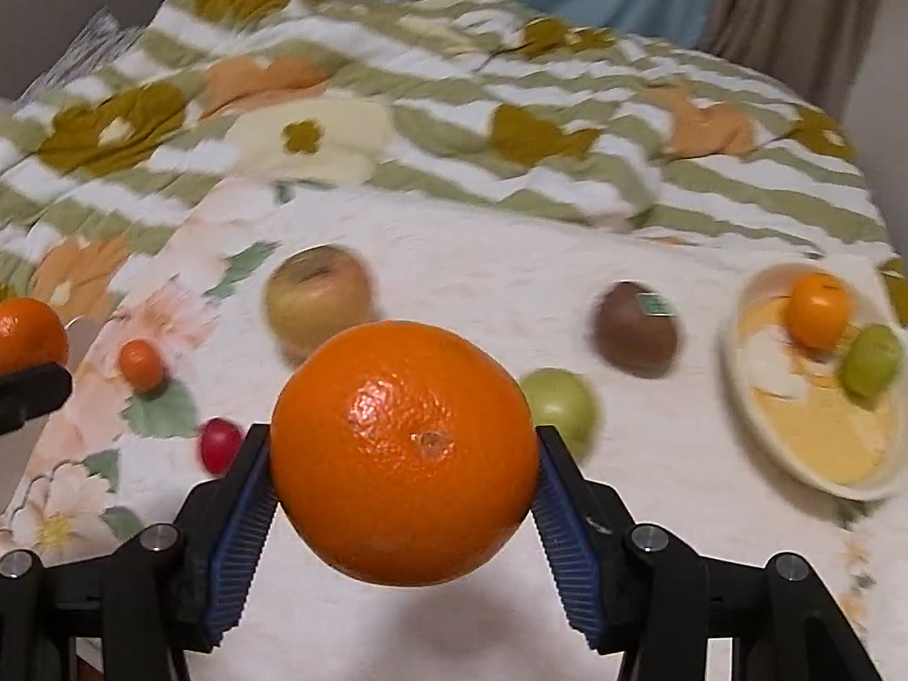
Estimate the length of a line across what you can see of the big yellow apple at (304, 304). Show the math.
True span ~ 7.0 cm
Edges: (267, 326), (368, 268)
Span in pixels = sqrt((368 - 267)**2 + (326 - 268)**2) = 116 px
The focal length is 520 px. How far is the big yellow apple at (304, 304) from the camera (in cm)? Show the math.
Distance = focal length * true span / span in pixels = 520 * 7.0 / 116 = 31.4 cm
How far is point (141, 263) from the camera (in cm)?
68.1
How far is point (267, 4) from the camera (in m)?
0.93
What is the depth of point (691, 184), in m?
0.72
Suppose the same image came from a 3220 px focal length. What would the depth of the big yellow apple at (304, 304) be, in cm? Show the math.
Distance = focal length * true span / span in pixels = 3220 * 7.0 / 116 = 194.3 cm
